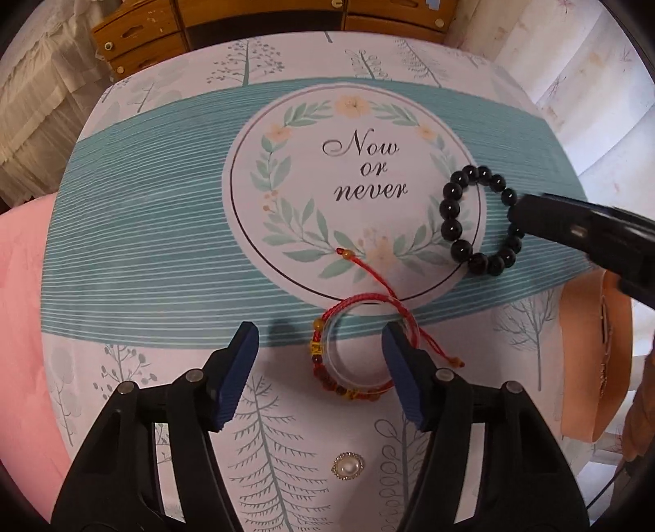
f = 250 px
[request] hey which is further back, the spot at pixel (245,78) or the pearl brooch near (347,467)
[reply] The spot at pixel (245,78).
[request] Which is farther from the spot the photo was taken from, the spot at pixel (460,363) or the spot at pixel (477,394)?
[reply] The spot at pixel (460,363).
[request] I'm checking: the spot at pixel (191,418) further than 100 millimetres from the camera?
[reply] No.
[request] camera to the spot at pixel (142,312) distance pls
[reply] 137 millimetres.
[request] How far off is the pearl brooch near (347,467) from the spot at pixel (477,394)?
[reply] 103 millimetres.
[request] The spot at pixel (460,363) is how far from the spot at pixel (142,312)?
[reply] 214 millimetres.
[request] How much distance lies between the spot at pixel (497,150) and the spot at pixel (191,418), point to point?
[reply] 295 millimetres.
